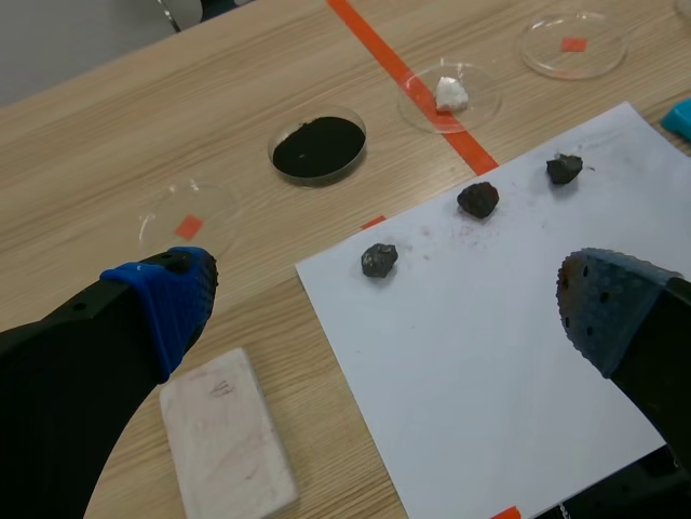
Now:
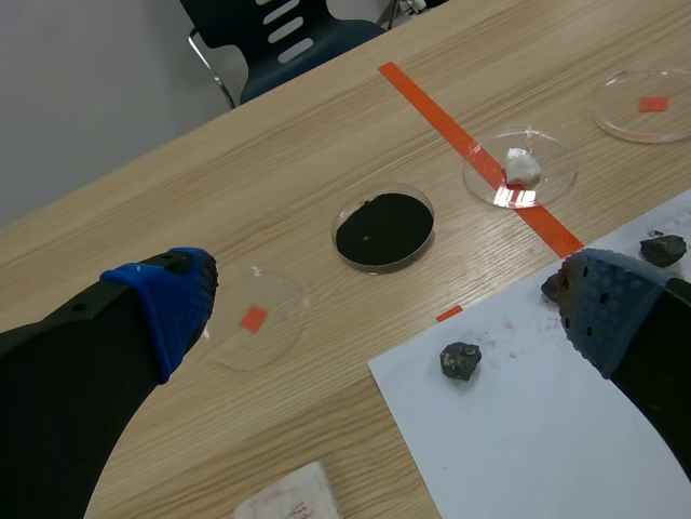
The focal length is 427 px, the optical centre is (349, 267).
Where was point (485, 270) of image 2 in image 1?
[409, 185]
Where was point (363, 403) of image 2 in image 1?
[288, 300]
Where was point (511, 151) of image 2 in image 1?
[442, 80]
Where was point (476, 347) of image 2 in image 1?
[393, 246]
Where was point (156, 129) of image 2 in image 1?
[100, 64]
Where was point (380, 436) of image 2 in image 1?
[302, 327]
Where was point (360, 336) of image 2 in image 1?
[289, 243]
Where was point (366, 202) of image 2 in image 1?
[304, 124]
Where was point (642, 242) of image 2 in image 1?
[548, 162]
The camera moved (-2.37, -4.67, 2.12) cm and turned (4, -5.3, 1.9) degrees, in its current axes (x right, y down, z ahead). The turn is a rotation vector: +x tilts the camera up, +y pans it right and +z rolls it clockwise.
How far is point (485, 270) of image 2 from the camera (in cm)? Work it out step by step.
Match in image 1: (409, 185)
Lens distortion: small
With the camera's turn undone = (409, 185) rotated by (-4, 5.3, -1.9) degrees = (447, 212)
Parallax in y = 212 − 270 = -58 px
Pixels from centre = 212 − 267 = -55 px
Depth = (focal length × move down − pixels from centre × move ahead) / parallax = (427 × (-4.67) − (-55) × 2.12) / (-58) = (-1994.09 − (-116.6)) / (-58) = -1877.49 / (-58) = 32.4 cm
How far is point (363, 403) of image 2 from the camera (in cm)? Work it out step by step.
Match in image 1: (288, 300)
Lens distortion: small
With the camera's turn undone = (288, 300) rotated by (-4, 5.3, -1.9) degrees = (329, 331)
Parallax in y = 331 − 403 = -72 px
Pixels from centre = 331 − 267 = 64 px
Depth = (focal length × move down − pixels from centre × move ahead) / parallax = (427 × (-4.67) − 64 × 2.12) / (-72) = (-1994.09 − 135.68) / (-72) = -2129.77 / (-72) = 29.6 cm
